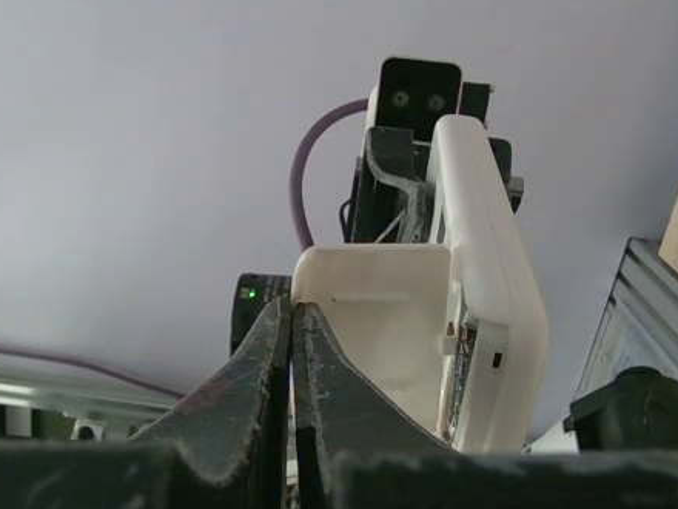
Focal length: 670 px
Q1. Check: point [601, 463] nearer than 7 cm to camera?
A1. Yes

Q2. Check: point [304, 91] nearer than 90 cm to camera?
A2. Yes

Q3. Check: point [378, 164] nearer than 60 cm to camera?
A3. Yes

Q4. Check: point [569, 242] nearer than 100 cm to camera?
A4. Yes

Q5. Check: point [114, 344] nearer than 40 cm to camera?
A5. No

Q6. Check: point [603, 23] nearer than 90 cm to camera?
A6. Yes

